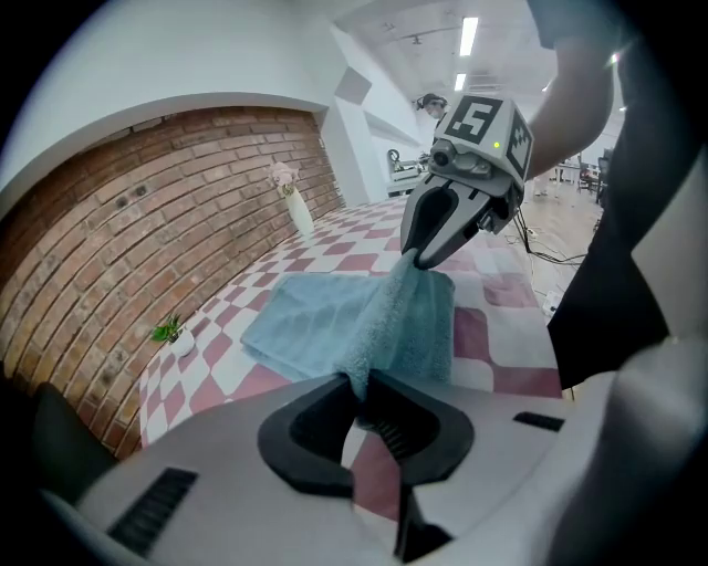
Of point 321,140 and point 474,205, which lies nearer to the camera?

point 474,205

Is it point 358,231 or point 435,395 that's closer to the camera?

point 435,395

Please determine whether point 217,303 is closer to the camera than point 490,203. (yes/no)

no

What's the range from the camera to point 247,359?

210 mm

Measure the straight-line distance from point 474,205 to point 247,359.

342 mm

